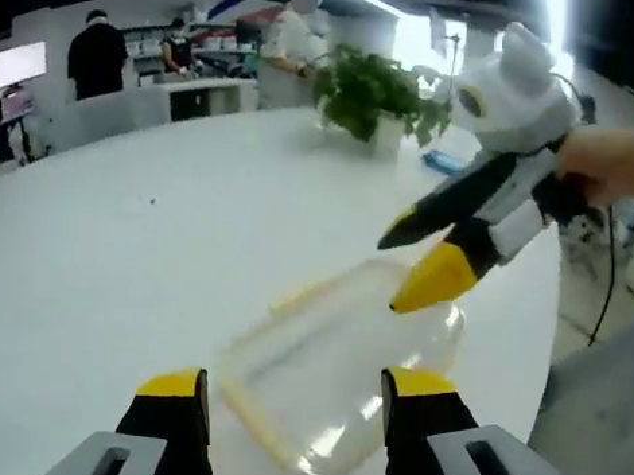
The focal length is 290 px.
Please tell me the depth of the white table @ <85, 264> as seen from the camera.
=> Somewhere near 27.4 centimeters.
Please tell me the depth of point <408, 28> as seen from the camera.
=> Somewhere near 391.4 centimeters.
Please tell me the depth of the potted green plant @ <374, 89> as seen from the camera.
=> Somewhere near 60.0 centimeters.
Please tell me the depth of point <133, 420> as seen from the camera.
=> Somewhere near 5.8 centimeters.
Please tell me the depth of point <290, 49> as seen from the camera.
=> Somewhere near 139.7 centimeters.
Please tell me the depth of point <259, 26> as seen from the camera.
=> Somewhere near 288.3 centimeters.
